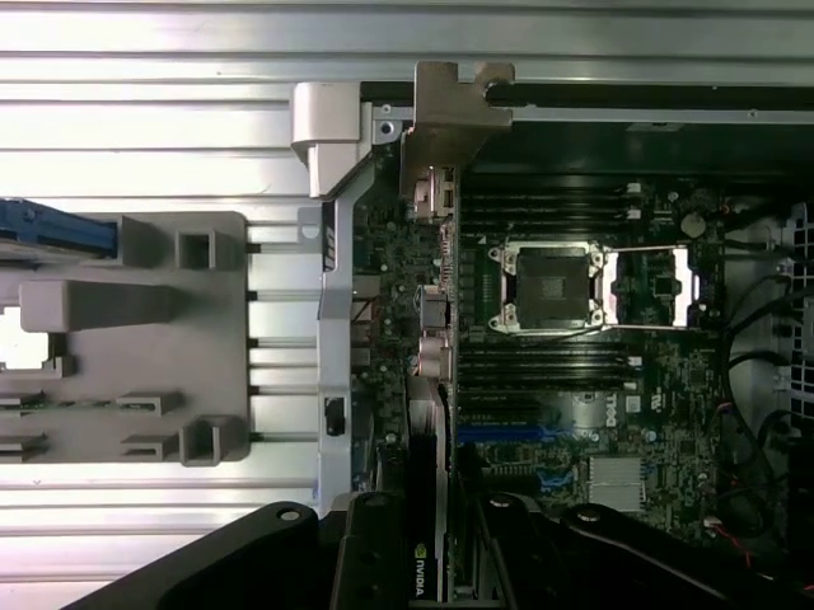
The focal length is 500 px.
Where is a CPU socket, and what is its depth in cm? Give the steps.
Location: (555, 282)
Endpoints: (501, 288), (611, 288)
Size in pixels = 611 − 501 = 110 px
Real size ≈ 8.6 cm
Distance from the camera = focal length × real size / size in pixels = 500 × 8.6 / 110 = 39.1 cm
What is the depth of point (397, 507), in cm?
10.6
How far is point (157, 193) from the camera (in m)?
0.416
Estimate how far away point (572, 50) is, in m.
0.418
